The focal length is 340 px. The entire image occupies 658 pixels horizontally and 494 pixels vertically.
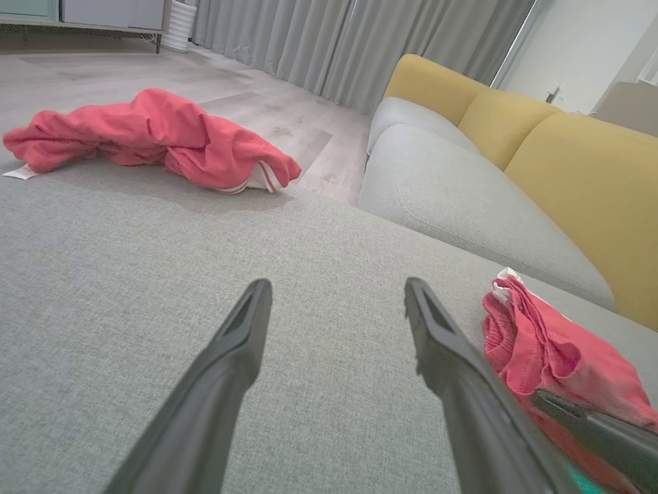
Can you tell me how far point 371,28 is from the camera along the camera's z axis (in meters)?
3.28

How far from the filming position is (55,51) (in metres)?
1.81

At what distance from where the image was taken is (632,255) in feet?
2.45

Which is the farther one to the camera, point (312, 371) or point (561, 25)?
point (561, 25)

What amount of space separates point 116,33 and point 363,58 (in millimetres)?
2159

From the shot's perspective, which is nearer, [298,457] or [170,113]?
[298,457]

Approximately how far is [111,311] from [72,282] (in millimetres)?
37

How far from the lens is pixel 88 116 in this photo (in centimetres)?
31.8

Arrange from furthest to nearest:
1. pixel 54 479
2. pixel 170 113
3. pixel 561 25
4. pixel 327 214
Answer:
pixel 561 25
pixel 327 214
pixel 170 113
pixel 54 479

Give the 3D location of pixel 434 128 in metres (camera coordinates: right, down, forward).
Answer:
(0.544, -0.606, 1.722)

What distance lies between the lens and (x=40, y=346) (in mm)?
182

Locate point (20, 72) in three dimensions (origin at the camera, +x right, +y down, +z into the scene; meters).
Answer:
(-1.330, -0.754, 1.425)

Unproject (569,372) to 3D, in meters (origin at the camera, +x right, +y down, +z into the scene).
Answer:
(0.160, 0.083, 0.209)

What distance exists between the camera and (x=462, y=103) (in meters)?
2.61

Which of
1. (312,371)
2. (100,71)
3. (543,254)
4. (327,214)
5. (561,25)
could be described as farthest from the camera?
(561,25)

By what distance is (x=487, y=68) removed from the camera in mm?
3287

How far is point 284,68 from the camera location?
3568mm

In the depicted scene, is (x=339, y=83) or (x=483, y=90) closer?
(x=483, y=90)

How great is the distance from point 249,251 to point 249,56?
12.808ft

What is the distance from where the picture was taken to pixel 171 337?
21.0 centimetres

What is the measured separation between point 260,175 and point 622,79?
1997mm

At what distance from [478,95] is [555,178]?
1.68m

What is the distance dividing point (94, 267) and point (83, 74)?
198.5 cm
